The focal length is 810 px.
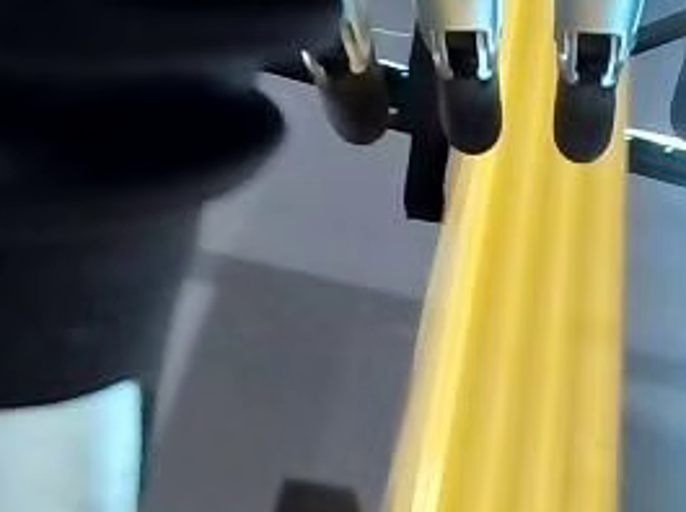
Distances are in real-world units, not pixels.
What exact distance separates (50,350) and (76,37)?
2.5 centimetres

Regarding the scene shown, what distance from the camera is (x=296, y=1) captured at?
6.9 cm

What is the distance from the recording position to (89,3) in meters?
0.06

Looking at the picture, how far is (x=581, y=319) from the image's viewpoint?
0.21 metres

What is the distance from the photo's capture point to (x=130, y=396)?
8.2cm

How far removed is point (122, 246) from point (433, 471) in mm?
125

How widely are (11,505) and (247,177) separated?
0.04m

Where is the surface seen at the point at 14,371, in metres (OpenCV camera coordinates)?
(-0.026, 0.010, 0.070)

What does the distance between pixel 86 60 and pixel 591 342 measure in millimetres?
164

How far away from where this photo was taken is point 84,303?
7.0 centimetres

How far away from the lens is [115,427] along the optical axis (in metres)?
0.08

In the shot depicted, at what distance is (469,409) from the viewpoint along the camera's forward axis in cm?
18.9

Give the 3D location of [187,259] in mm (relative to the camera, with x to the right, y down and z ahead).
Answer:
(-14, 1, 81)

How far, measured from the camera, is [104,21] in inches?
2.40

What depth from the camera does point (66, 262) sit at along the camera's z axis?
0.220 feet

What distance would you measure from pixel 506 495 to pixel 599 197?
10.2cm

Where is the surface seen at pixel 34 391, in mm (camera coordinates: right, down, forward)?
(-25, 12, 72)
